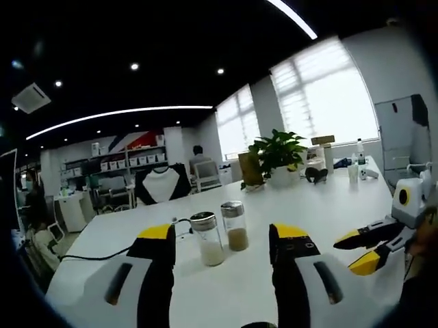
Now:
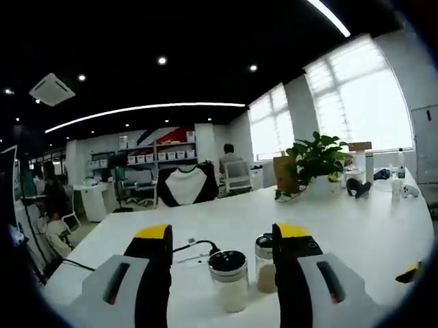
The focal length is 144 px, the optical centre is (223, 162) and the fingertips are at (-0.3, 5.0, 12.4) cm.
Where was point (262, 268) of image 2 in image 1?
[230, 232]
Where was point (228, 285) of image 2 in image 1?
[204, 243]
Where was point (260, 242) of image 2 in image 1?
[224, 205]
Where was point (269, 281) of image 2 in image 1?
[239, 242]
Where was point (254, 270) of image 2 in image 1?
[225, 235]
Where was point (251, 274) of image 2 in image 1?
[222, 238]
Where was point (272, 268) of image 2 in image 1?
[240, 231]
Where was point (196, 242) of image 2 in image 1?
[178, 221]
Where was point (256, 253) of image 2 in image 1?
[222, 214]
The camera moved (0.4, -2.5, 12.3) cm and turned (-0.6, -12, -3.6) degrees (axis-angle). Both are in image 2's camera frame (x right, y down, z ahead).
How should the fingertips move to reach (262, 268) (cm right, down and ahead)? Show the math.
In image 1: (230, 232)
Lens distortion: too large to triangulate
Estimated depth ≈ 18.4 cm
Right of the camera ≈ 6.4 cm
Down from the camera ≈ 17.6 cm
From the fingertips = (right, down, depth) - fingertips = (6.4, 17.6, 18.4) - (-0.3, 5.0, 12.4) = (6.7, 12.6, 6.0) cm
Between the fingers? no
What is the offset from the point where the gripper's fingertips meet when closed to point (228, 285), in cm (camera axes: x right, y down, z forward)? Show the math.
In image 1: (204, 243)
Lens distortion: too large to triangulate
Estimated depth ≈ 14.0 cm
Right of the camera ≈ 0.6 cm
Down from the camera ≈ 16.6 cm
From the fingertips = (right, down, depth) - fingertips = (0.6, 16.6, 14.0) - (-0.3, 5.0, 12.4) = (0.9, 11.6, 1.6) cm
Between the fingers? no
